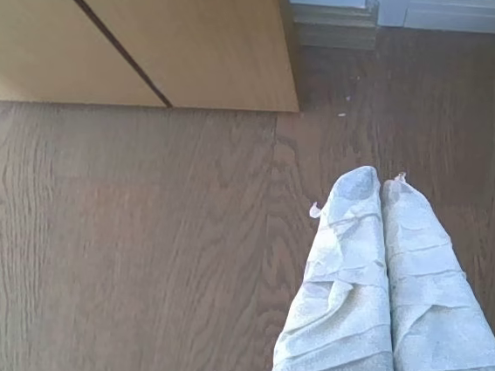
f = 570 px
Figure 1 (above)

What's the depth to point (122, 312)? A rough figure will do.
~69 cm
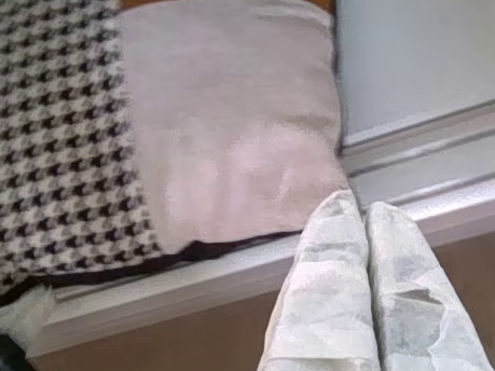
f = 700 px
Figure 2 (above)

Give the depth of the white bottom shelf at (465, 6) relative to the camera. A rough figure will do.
~68 cm
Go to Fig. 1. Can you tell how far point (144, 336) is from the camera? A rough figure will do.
~68 cm
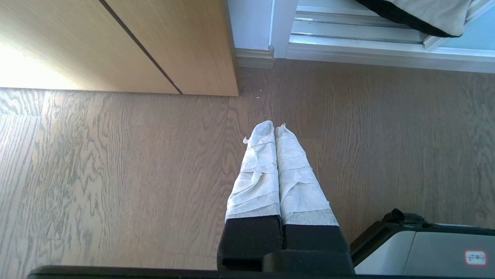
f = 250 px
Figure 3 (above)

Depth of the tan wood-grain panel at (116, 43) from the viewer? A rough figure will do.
~44 cm
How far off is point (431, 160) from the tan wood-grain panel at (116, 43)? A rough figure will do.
~79 cm
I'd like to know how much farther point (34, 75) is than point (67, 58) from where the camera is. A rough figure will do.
~10 cm
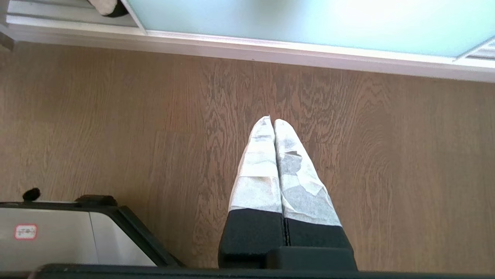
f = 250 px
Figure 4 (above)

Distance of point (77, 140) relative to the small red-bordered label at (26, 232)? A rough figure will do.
~33 cm
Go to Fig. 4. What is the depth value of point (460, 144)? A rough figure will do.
~71 cm
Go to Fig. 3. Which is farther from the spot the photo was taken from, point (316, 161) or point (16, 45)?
point (316, 161)
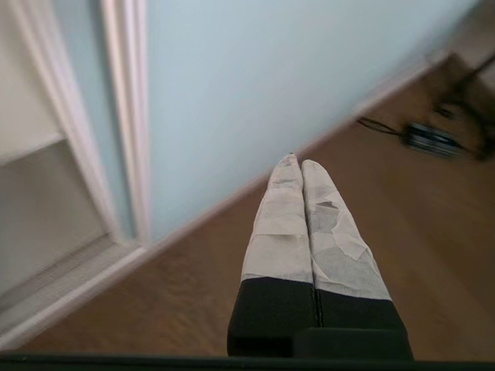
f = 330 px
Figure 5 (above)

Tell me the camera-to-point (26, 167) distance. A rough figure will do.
~87 cm
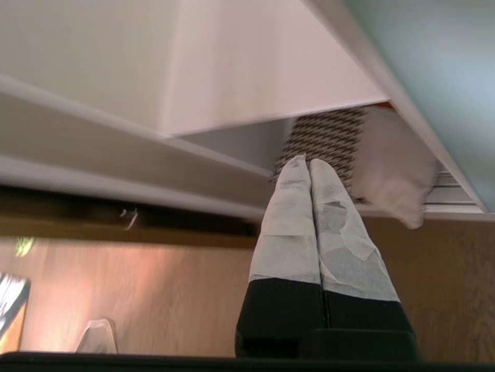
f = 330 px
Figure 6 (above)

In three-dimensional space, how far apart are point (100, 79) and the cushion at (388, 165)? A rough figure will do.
~60 cm
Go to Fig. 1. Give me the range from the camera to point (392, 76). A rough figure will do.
~70 cm
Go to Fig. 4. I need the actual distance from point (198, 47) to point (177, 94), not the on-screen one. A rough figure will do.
~14 cm
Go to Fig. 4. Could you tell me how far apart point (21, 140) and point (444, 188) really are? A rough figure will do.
~116 cm
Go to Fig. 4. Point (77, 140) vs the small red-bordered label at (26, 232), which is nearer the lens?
the small red-bordered label at (26, 232)
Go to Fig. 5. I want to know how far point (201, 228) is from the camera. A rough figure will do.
~99 cm
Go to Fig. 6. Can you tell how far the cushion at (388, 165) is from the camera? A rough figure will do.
~70 cm
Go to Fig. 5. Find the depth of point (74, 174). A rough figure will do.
~89 cm
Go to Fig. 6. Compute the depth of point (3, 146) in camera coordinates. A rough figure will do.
~54 cm
